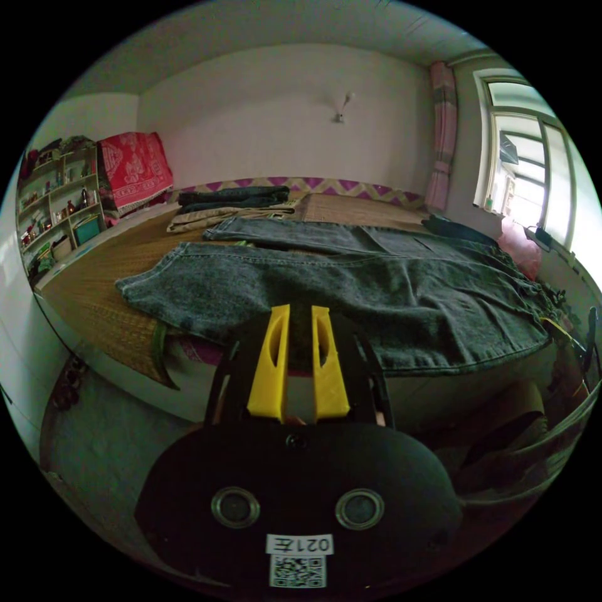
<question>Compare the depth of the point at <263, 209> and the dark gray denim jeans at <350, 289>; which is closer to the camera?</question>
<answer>The dark gray denim jeans at <350, 289>, I think.</answer>
